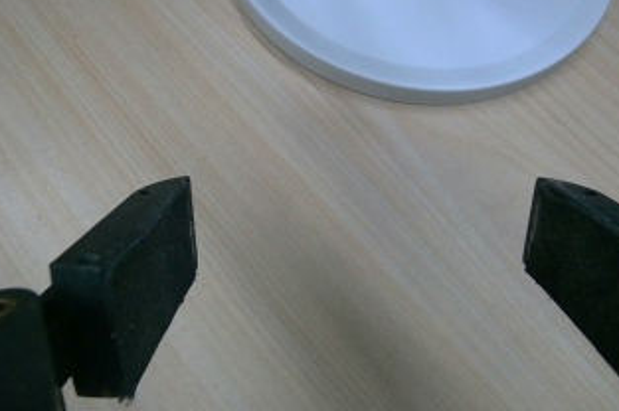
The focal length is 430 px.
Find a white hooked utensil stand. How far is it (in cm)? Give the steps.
Position in the image: (420, 16)
Edge pixels: (252, 20), (600, 20)
Size in the image = 600 - 252 = 348 px
Real size ≈ 16.9 cm
Depth = focal length * real size / size in the image = 430 * 16.9 / 348 = 20.9 cm
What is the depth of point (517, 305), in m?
0.174
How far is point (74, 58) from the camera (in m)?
0.196
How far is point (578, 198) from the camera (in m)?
0.084
